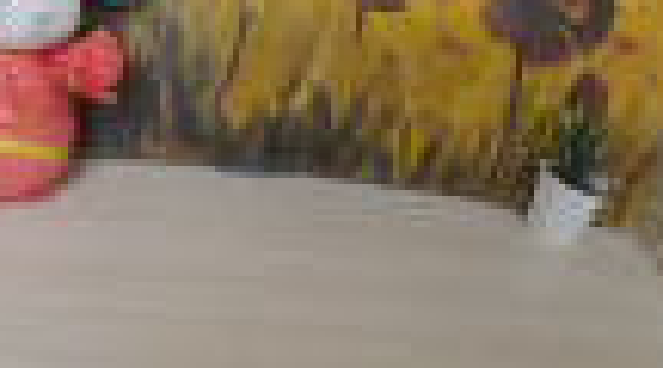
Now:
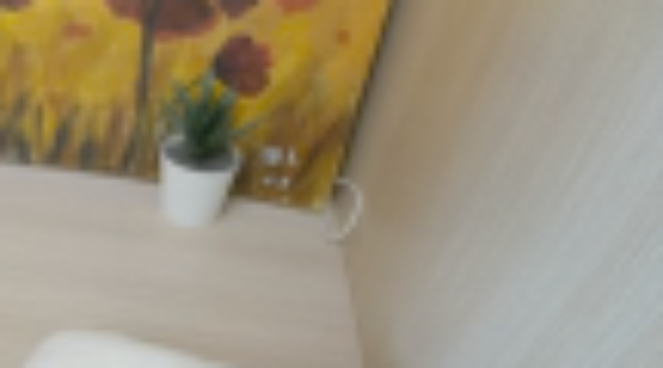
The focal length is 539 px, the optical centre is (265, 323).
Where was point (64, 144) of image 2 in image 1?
[431, 163]
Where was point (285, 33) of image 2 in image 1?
[618, 73]
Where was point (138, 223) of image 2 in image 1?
[524, 246]
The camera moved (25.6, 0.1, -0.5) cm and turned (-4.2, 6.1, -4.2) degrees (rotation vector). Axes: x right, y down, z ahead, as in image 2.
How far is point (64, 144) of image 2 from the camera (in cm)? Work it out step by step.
In image 1: (431, 163)
Lens distortion: too large to triangulate
Depth by eye ≈ 39.6 cm
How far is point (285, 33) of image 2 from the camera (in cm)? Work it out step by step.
In image 1: (618, 73)
Lens distortion: too large to triangulate
Depth by eye ≈ 35.3 cm
